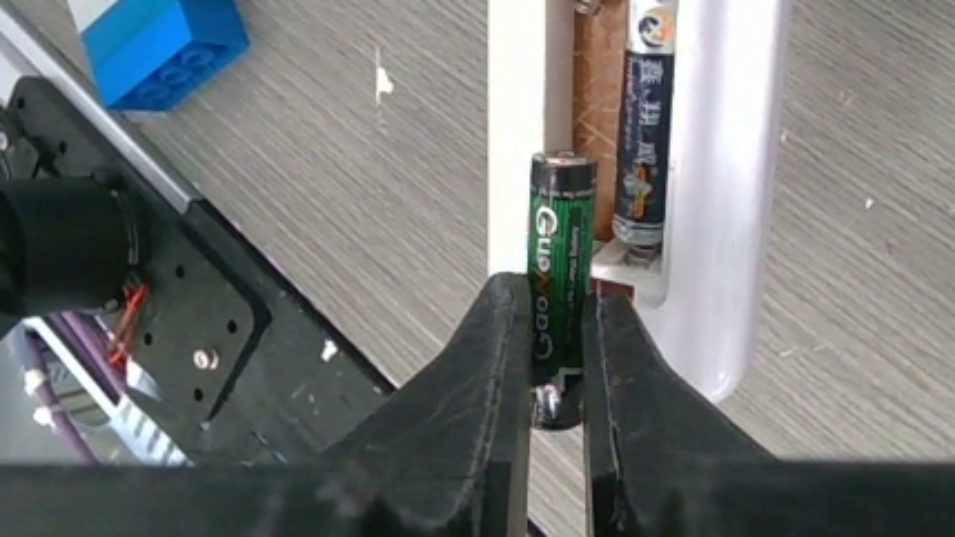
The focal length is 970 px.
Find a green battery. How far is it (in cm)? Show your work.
Pixel: (564, 174)
Edges: (556, 429), (565, 153)
Apparent size = √((565 − 556)² + (429 − 153)²) = 276 px
Physical size ≈ 4.0 cm
Distance = focal length × physical size ÷ apparent size = 970 × 4.0 ÷ 276 = 14.1 cm
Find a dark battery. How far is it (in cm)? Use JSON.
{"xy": [648, 7], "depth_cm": 14.3}
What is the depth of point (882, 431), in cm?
30.3
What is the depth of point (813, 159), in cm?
31.0
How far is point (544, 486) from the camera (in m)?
0.363
